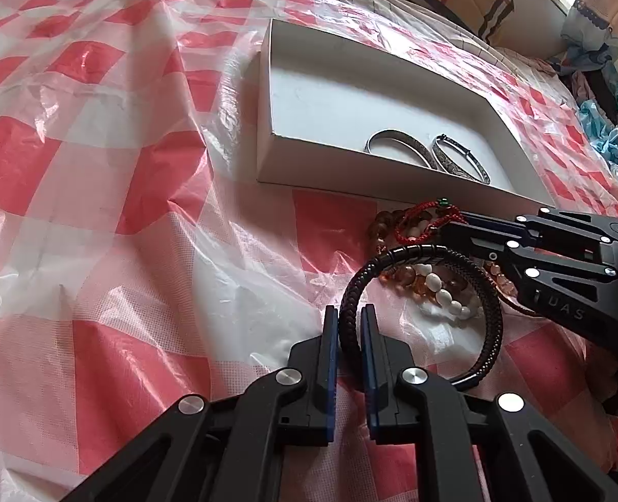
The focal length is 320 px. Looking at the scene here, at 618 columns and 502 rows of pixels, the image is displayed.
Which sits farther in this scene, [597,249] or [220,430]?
[597,249]

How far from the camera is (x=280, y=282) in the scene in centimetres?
13.6

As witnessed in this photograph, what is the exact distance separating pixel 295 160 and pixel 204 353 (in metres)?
0.111

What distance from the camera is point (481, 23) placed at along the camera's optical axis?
2.540ft

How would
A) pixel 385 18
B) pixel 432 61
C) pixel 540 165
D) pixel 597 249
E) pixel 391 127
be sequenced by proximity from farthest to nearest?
pixel 385 18
pixel 432 61
pixel 540 165
pixel 391 127
pixel 597 249

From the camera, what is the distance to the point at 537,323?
0.168m

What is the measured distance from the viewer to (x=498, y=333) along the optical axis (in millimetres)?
121

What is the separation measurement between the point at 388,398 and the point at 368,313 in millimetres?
43

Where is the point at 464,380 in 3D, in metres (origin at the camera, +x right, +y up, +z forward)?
(0.063, -0.055, 0.111)

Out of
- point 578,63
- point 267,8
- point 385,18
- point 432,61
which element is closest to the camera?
point 267,8

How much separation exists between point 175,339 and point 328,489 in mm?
71

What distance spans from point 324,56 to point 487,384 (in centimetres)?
30.9

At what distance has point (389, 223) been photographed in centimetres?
18.7

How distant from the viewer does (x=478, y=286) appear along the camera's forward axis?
13.3 cm

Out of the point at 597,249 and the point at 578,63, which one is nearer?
the point at 597,249

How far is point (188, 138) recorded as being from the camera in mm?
145

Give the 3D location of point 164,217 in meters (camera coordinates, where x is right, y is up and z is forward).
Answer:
(-0.060, 0.013, 0.121)

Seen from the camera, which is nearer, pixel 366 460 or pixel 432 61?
pixel 366 460

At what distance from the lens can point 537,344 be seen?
15.5 cm

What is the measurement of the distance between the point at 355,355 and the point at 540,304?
0.098 meters

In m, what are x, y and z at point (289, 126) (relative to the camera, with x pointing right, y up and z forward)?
(-0.015, 0.089, 0.214)

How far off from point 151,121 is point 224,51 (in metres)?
0.129

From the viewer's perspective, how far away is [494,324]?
0.124m
